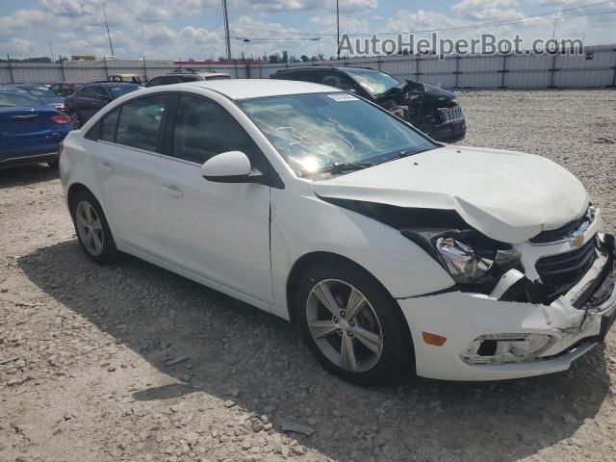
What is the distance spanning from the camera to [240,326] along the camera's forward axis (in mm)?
3635

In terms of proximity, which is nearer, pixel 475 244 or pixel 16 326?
pixel 475 244

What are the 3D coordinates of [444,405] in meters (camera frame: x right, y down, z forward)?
(0.75, 0.96, 2.70)

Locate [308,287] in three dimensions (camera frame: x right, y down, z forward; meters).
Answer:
(0.00, 0.33, 2.86)

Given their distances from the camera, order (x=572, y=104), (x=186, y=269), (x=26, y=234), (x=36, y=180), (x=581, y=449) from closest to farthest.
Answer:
(x=581, y=449) < (x=186, y=269) < (x=26, y=234) < (x=36, y=180) < (x=572, y=104)

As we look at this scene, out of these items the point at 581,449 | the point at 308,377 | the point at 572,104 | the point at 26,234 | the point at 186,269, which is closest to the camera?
the point at 581,449

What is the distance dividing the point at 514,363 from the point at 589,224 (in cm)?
103

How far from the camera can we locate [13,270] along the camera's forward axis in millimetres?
4809

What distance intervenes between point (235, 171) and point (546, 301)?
6.00 feet

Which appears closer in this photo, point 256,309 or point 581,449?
point 581,449

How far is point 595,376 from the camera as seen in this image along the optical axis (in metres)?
2.84

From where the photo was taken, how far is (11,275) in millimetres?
4691

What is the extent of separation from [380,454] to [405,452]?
0.12m

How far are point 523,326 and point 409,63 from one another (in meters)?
33.1

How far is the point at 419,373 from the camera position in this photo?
2562 millimetres

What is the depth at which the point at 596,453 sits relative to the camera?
2.31 meters

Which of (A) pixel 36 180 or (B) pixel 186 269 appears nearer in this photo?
(B) pixel 186 269

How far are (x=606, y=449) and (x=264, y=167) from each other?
2.34m

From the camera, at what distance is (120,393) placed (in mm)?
2943

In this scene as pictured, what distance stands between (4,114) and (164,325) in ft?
21.7

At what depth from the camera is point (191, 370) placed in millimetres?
3135

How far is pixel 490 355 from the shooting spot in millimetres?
2398

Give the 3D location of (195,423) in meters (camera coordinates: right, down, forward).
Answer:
(-0.61, 1.05, 2.66)
